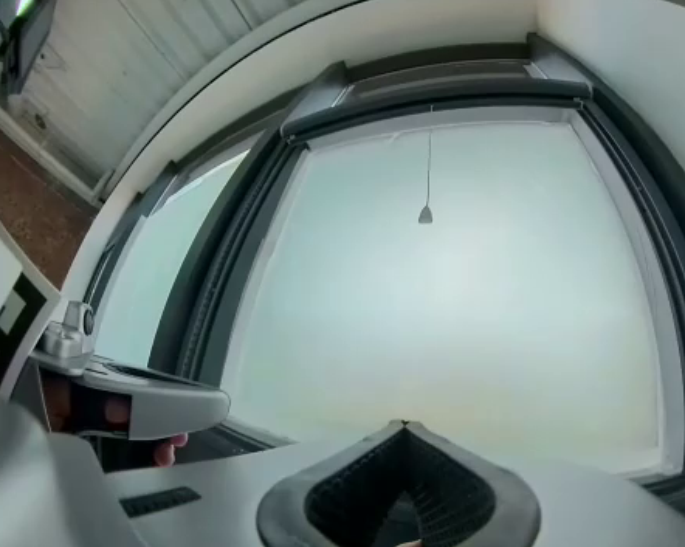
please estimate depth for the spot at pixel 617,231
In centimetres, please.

It's about 22.0 cm away.

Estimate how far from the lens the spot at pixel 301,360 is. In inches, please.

That's 15.0 in.

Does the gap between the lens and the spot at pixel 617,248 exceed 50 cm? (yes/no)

no

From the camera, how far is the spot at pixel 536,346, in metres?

About 0.220 m.

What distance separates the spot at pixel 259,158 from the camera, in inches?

I'd say 25.2 in.

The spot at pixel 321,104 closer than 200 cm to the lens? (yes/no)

yes

